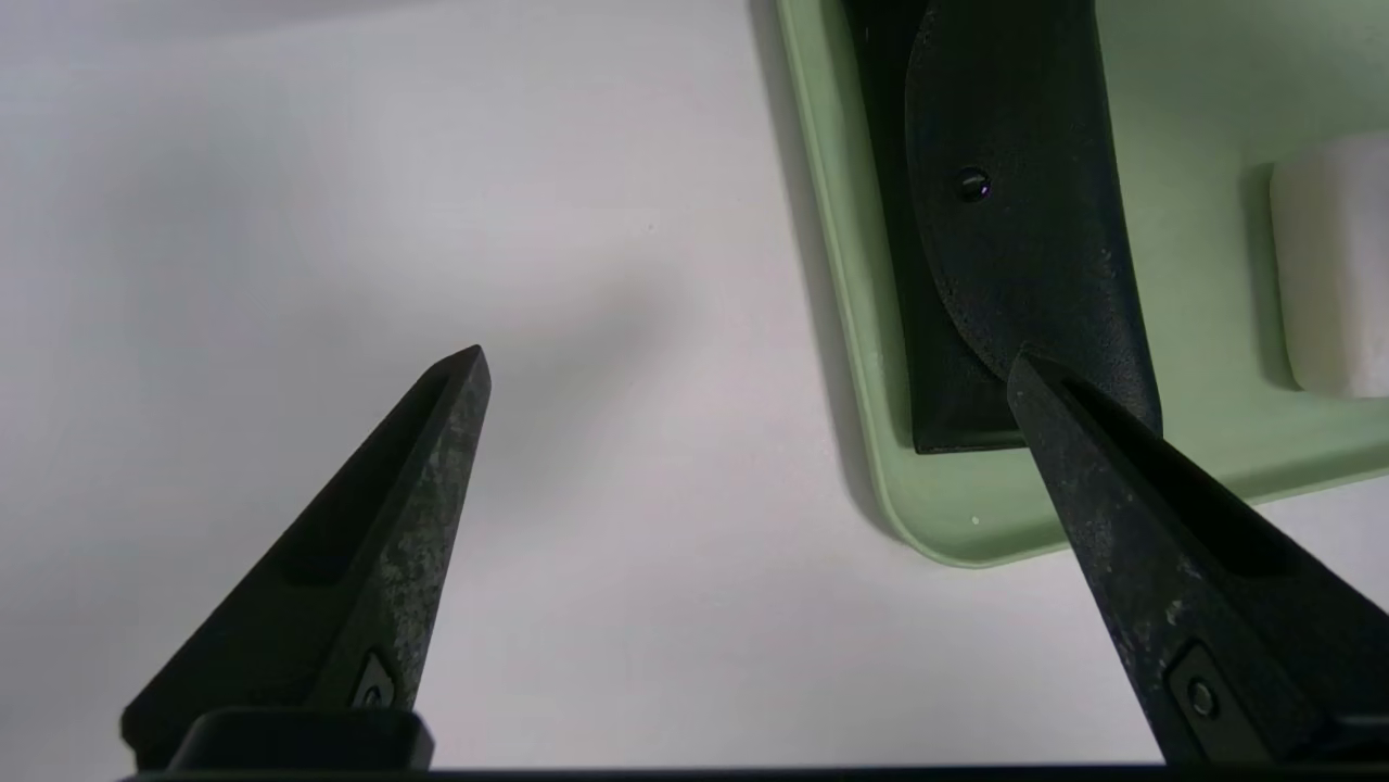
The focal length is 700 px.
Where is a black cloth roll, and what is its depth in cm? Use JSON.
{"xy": [1018, 249], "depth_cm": 20.8}
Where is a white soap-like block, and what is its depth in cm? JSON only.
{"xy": [1336, 272], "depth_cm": 22.5}
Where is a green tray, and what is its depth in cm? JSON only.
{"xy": [978, 522], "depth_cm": 24.2}
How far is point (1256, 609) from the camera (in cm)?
7.1
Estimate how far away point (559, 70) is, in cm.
23.5
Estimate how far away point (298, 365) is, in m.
0.231
